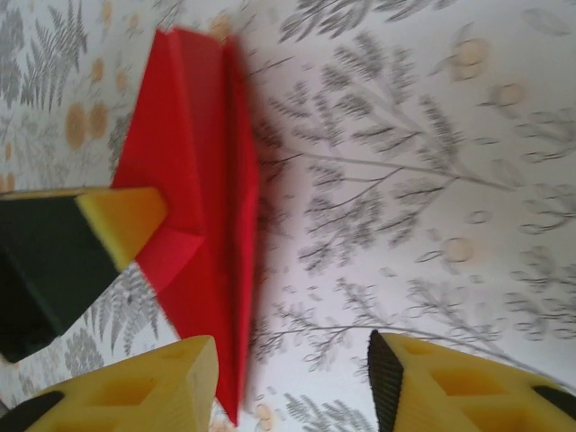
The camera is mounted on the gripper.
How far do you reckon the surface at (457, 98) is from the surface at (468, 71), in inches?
0.4 in.
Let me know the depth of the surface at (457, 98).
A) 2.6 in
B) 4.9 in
B
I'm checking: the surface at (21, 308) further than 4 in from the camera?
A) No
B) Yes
B
